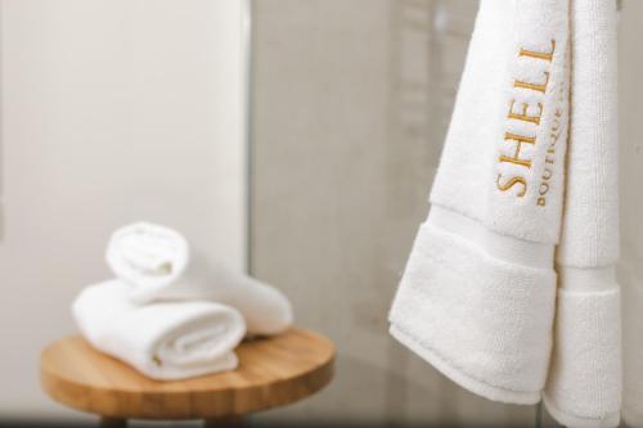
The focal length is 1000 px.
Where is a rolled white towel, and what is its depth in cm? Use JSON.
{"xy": [160, 332], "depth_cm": 101.2}
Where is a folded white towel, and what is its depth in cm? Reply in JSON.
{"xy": [192, 278], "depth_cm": 105.9}
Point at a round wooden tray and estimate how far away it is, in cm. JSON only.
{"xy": [190, 396], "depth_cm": 99.6}
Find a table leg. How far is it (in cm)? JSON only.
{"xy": [224, 422], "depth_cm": 106.0}
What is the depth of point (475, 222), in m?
0.803
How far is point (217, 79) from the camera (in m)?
1.449
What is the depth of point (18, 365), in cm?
145.0
